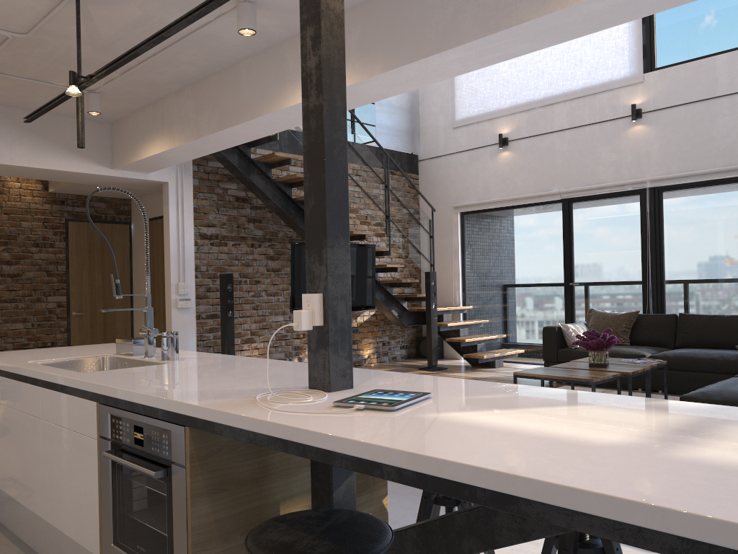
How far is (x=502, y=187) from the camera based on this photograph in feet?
27.3

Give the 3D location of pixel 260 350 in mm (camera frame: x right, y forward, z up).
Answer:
(-1244, 7328, -734)

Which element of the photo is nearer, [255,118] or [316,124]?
[316,124]

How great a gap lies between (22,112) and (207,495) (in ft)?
16.5

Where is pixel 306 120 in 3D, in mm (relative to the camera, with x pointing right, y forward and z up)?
(-191, 1955, 510)

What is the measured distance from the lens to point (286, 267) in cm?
761

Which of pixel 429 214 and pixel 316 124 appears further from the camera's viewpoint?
pixel 429 214

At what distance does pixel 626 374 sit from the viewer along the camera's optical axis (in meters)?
4.70

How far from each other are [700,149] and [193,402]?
6.47 metres

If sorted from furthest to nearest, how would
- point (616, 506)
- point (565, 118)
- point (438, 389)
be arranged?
point (565, 118) → point (438, 389) → point (616, 506)

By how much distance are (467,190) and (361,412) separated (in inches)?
294

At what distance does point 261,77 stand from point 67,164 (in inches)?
98.9

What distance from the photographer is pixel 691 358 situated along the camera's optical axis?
5583 millimetres

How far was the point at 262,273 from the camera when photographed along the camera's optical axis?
7370 mm

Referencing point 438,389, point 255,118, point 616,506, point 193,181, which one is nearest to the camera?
point 616,506

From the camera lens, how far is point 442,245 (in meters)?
9.05

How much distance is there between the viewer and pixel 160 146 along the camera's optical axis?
5464 mm

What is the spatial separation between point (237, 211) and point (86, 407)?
5.02 metres

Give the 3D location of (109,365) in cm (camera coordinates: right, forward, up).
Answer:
(-134, 329, -40)

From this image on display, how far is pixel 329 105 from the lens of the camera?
192cm

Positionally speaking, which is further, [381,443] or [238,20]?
[238,20]

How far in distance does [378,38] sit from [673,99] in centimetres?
456

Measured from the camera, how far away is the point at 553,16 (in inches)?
114
